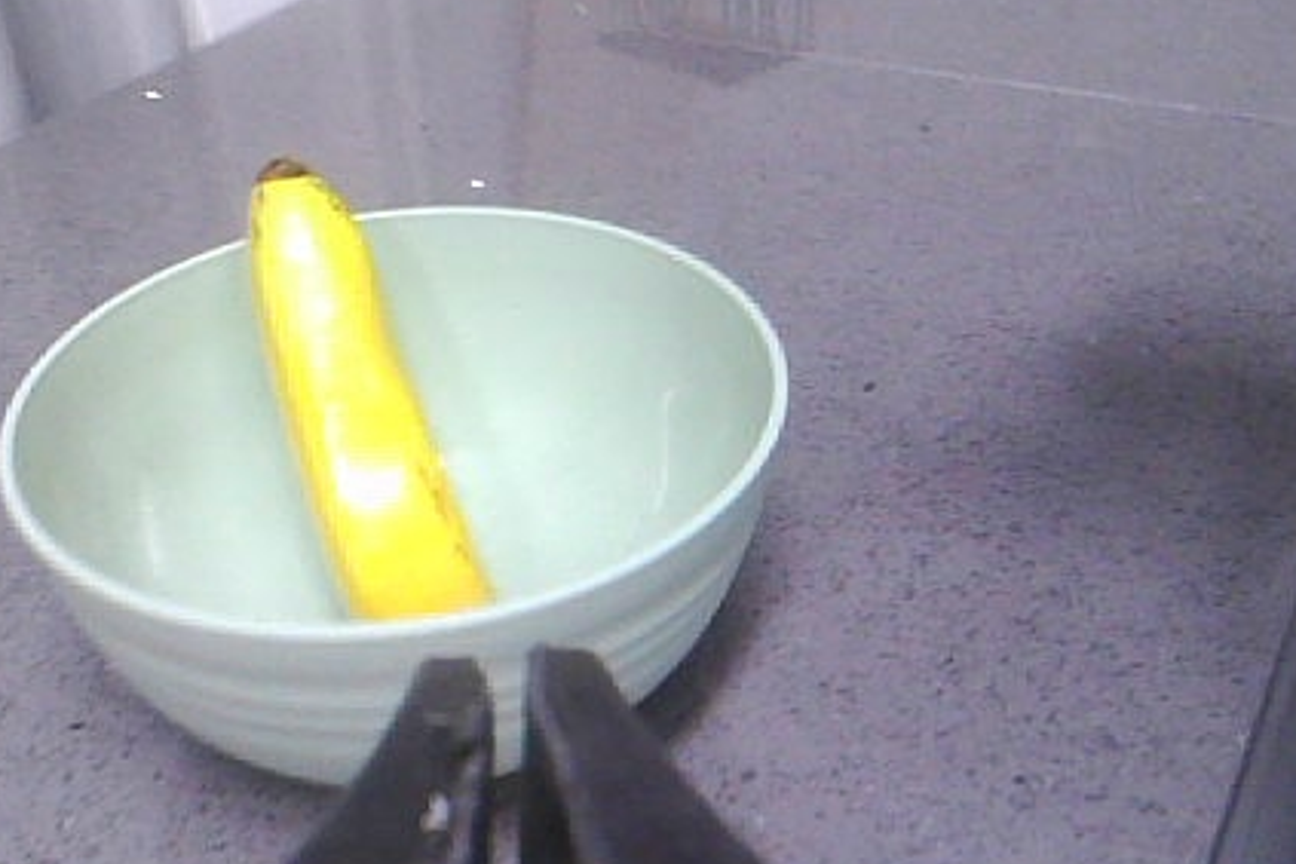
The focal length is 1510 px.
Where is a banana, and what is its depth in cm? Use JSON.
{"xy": [396, 540], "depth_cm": 38.2}
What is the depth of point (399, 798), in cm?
8.8
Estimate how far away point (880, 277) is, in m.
0.609
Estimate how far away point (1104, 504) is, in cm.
47.7
